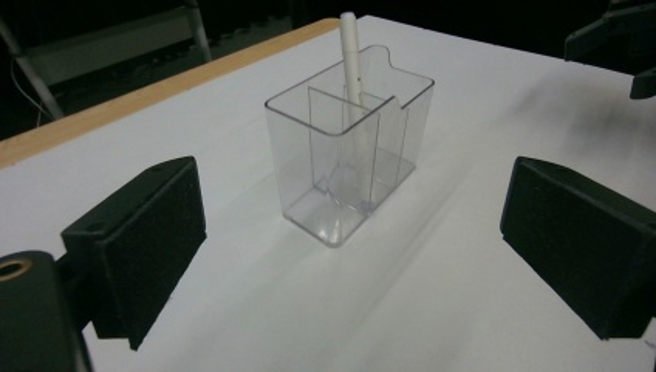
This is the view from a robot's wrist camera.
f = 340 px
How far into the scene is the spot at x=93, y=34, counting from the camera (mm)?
1462 millimetres
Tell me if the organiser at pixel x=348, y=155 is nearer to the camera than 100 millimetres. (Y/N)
N
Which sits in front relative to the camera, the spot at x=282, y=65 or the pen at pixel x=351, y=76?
the pen at pixel x=351, y=76
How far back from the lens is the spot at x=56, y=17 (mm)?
1633 millimetres
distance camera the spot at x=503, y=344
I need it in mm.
203 millimetres
